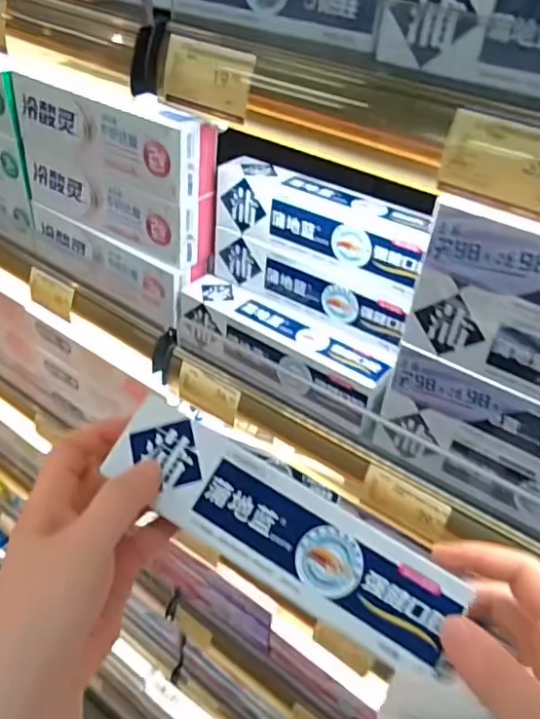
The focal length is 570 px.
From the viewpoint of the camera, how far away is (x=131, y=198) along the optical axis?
47.6 cm

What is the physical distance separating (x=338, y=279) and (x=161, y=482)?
8.71 inches

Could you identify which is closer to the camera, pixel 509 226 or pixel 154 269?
pixel 509 226

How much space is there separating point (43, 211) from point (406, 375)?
398 millimetres

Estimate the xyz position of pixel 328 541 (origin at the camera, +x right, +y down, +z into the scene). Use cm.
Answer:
(2.9, 8.8, 27.4)

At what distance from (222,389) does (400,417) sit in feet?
0.53

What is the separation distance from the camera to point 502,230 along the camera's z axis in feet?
0.98

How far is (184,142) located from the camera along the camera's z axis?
1.380ft

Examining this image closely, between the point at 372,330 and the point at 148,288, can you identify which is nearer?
the point at 372,330

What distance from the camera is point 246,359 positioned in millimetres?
476

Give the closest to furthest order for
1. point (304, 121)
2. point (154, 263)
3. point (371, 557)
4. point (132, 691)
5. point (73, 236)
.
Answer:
point (371, 557), point (304, 121), point (154, 263), point (73, 236), point (132, 691)

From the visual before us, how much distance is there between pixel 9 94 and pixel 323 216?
0.31m

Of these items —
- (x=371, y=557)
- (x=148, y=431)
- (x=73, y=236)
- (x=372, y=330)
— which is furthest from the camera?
(x=73, y=236)

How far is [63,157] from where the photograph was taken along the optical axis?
50.3 cm

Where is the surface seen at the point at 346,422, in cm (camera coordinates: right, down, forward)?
(5.9, 4.9, 43.7)

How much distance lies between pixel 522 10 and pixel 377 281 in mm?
194

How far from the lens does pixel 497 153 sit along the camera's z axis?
0.882ft

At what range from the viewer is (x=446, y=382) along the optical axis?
1.210 ft

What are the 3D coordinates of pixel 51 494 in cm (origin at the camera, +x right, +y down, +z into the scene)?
(-10.9, 6.7, 28.2)

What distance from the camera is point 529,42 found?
0.26 m

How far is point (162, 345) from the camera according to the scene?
0.52 metres

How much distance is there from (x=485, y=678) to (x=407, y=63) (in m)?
0.29

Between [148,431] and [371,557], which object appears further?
[148,431]
